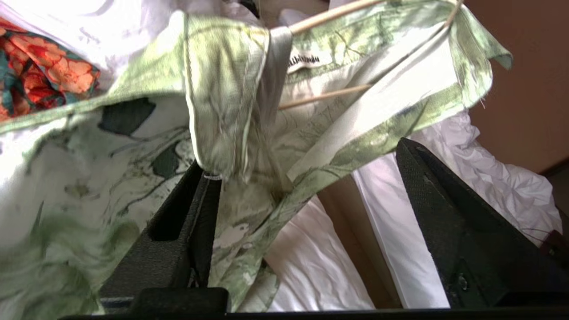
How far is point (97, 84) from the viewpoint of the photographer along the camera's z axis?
725mm

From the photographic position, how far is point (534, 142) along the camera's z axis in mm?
1914

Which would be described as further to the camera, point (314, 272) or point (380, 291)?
point (380, 291)

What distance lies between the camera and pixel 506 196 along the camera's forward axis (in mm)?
1449

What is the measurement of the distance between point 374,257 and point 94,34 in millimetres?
1341

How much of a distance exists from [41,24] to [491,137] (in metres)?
2.381

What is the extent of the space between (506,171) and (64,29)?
1.998 meters

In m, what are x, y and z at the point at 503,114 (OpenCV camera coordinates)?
(1.531, -0.353, 1.964)

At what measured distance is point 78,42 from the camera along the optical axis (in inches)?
28.18

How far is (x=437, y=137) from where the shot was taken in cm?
152.3

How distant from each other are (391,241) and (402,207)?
166 mm

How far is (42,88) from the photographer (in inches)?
25.78

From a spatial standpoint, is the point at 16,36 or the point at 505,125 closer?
the point at 16,36

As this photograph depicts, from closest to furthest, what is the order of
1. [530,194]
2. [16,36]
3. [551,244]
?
[16,36]
[551,244]
[530,194]

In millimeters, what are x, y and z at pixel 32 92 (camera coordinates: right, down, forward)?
(-564, -162, 639)

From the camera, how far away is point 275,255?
2.362ft

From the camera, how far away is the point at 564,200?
72.01 inches
